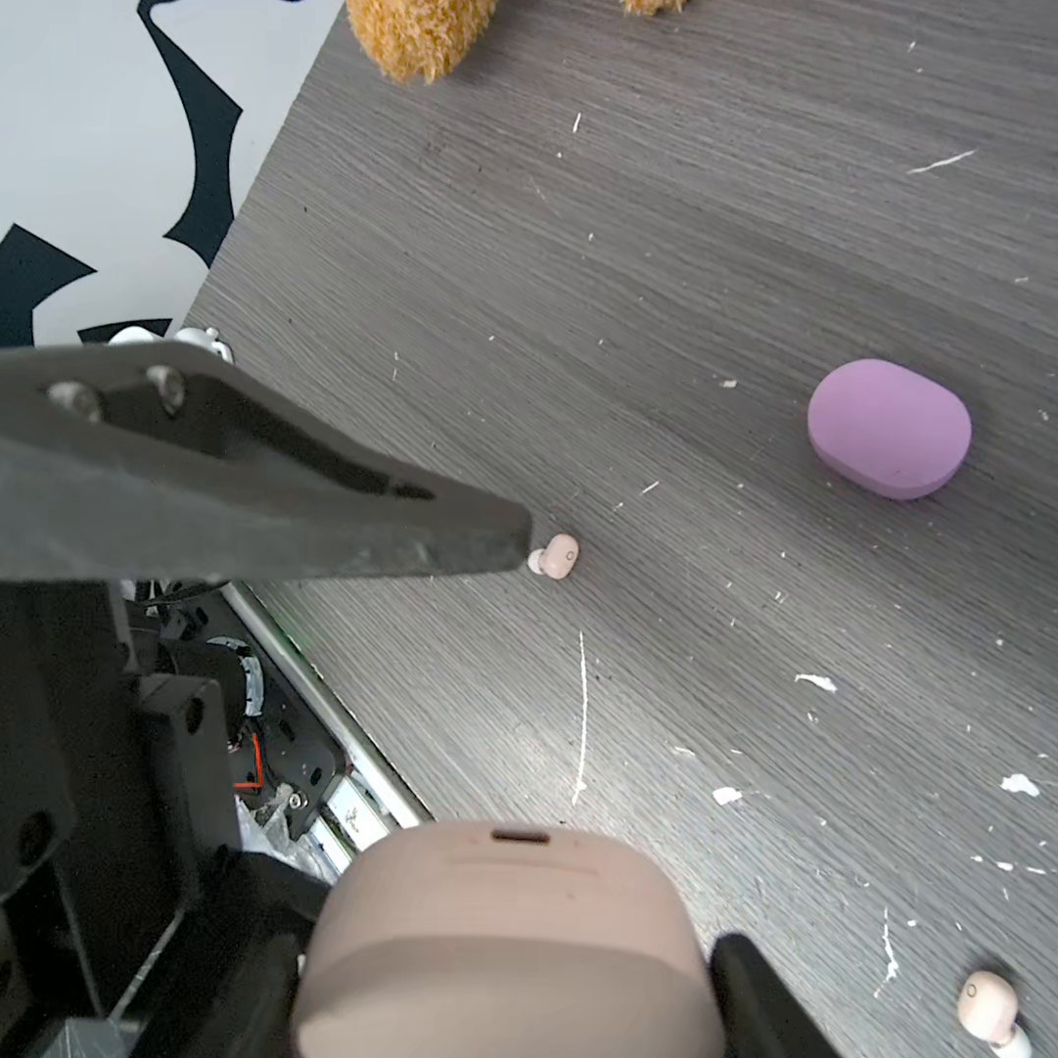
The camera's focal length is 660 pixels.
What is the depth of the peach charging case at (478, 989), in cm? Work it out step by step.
Real size ~ 5.3 cm
Opposite edges: (303, 983), (716, 999)
Size in the image = sqrt((716 - 303)**2 + (999 - 983)**2) = 413 px
Depth = focal length * real size / size in the image = 660 * 5.3 / 413 = 8.5 cm
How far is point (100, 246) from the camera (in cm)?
52.2
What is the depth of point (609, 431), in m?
0.34
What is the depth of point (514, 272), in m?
0.38
